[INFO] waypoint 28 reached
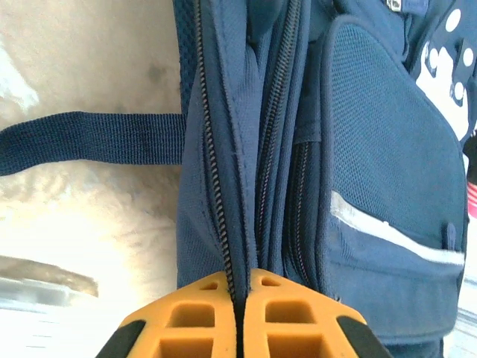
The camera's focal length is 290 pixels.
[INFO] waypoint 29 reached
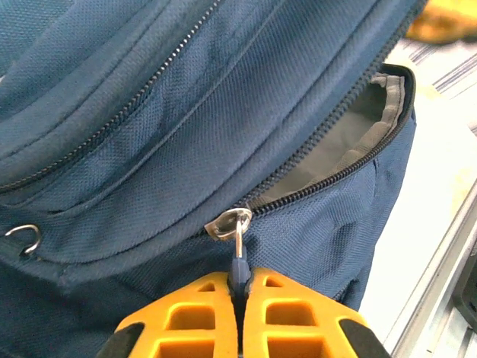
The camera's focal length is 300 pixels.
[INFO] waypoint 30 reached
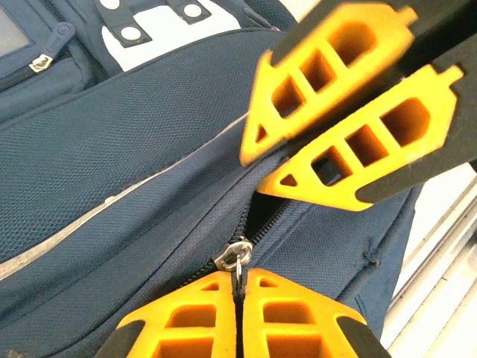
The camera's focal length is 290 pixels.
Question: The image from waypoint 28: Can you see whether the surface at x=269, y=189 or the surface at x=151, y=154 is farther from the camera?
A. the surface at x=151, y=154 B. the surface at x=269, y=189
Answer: A

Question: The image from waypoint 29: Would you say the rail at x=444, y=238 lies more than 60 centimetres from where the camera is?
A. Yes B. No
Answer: B

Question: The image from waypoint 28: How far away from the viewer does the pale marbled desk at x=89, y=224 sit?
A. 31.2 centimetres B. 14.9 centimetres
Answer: B

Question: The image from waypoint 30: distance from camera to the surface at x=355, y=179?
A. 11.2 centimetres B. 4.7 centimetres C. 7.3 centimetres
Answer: C

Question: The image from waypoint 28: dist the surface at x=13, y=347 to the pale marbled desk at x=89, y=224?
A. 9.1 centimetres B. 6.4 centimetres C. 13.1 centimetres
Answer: B

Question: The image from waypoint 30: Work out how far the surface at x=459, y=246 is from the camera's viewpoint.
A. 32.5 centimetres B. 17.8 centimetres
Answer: A

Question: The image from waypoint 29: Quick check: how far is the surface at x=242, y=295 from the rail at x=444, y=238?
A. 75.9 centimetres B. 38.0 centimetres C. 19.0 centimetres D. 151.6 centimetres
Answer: B

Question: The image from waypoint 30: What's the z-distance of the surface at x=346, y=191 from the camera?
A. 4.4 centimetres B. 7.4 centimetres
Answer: B

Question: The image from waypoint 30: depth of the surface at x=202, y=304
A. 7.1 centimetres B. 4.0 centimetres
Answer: A

